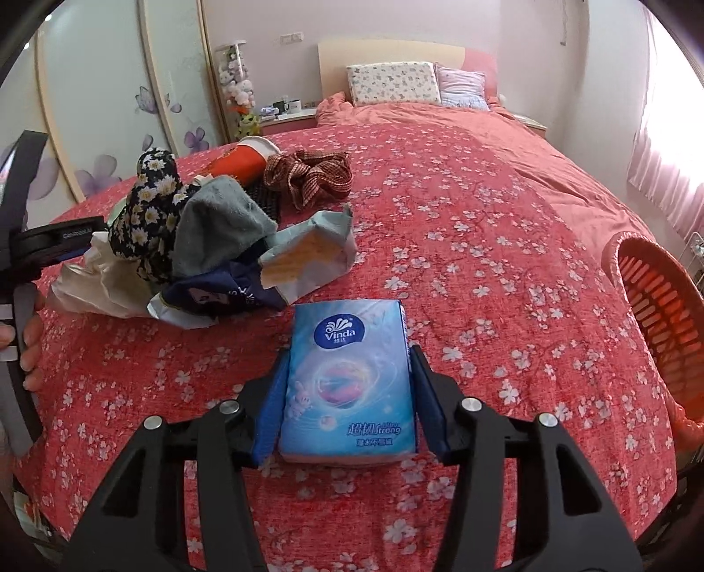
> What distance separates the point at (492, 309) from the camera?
13.8 centimeters
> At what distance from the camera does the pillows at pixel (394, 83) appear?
148.2 centimeters
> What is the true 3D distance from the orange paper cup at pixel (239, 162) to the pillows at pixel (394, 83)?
184.1 centimeters
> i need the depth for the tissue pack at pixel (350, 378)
9.2 centimeters
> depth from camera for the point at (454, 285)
15.1 centimeters
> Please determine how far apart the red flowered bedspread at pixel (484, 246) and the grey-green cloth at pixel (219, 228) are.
16.4 centimeters
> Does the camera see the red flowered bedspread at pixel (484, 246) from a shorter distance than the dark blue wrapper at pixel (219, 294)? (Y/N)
N
